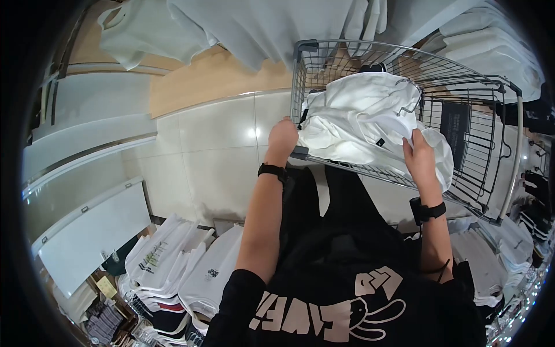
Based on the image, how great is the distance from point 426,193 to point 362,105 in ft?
1.14

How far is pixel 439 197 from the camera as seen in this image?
0.29 meters

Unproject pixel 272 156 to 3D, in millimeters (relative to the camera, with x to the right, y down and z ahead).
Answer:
(-47, -54, 414)

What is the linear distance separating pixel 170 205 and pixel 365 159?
2068mm

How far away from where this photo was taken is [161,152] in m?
1.51

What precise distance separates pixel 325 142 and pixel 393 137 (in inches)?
10.25

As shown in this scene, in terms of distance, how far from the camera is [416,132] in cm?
31.2

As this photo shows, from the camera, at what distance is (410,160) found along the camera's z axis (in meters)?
0.32

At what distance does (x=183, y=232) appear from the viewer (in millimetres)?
1118

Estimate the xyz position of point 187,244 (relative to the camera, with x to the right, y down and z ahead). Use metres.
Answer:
(-0.748, 0.461, 1.038)

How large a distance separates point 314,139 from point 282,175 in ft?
0.66

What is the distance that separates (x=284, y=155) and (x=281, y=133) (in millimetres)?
64

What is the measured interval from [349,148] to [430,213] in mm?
325

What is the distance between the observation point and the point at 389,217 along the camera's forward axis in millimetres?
1380

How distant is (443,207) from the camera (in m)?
0.28

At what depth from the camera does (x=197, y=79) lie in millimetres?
1108

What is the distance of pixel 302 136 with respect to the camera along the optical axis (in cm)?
55.8

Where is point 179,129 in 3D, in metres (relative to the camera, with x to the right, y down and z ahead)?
(-1.075, -0.472, 1.389)
